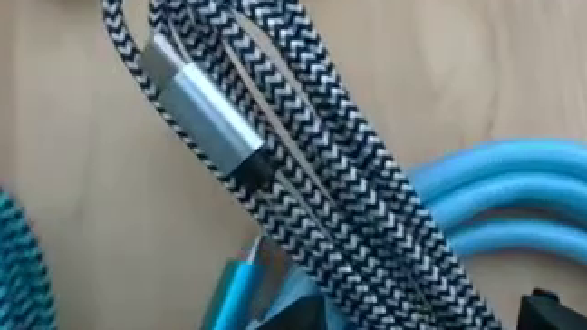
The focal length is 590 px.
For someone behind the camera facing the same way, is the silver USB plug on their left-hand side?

Yes.

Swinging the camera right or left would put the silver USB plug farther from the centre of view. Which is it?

Right.

